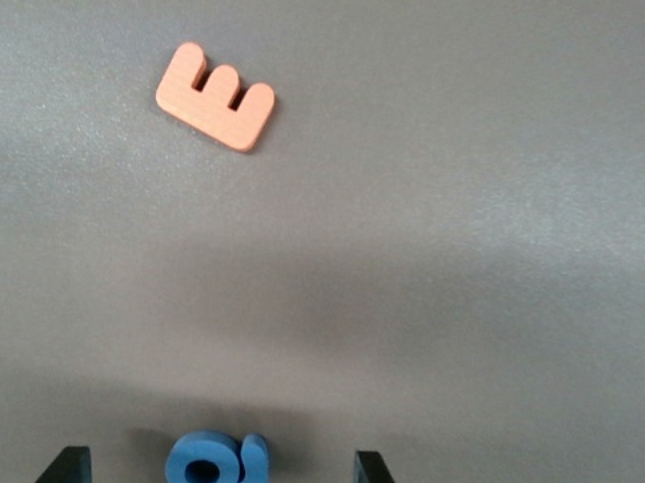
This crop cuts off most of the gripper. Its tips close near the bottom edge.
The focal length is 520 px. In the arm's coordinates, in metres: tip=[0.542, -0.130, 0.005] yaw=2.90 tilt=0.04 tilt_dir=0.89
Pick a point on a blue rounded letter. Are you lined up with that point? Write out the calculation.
Blue rounded letter: pixel (215, 467)
Where the gripper would land: (222, 481)
Gap right in the image ~ -0.003 m
Gap up in the image ~ 0.001 m
Image right, in the arm's axes = (cos(yaw), sin(yaw)) = (cos(2.90), sin(2.90)) = (-0.971, 0.239)
Image up, in the arm's axes = (-sin(yaw), cos(yaw)) = (-0.239, -0.971)
Move = gap right * image right + gap up * image up = -0.003 * (-0.971, 0.239) + 0.001 * (-0.239, -0.971) = (0.003, -0.002) m
Goal = tip + move = (0.542, -0.130) + (0.003, -0.002) = (0.545, -0.132) m
Distance to move = sqrt(0.003**2 + (-0.002)**2) = 0.004 m
Lined up (within 0.02 m)? 0.004 < 0.02, so yes
